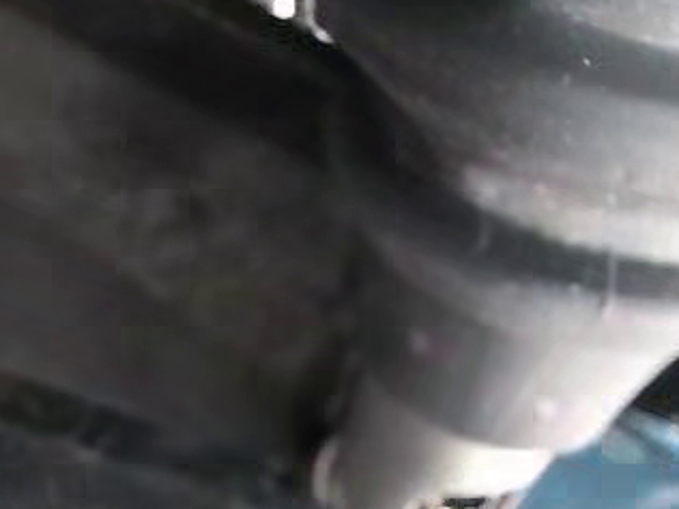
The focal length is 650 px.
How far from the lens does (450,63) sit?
57 millimetres

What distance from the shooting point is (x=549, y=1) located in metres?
0.06

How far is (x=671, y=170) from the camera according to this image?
60 millimetres

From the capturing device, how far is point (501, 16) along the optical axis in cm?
5.7

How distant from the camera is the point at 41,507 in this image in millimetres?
104

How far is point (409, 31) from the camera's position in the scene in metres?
0.06

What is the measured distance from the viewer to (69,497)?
4.12 inches
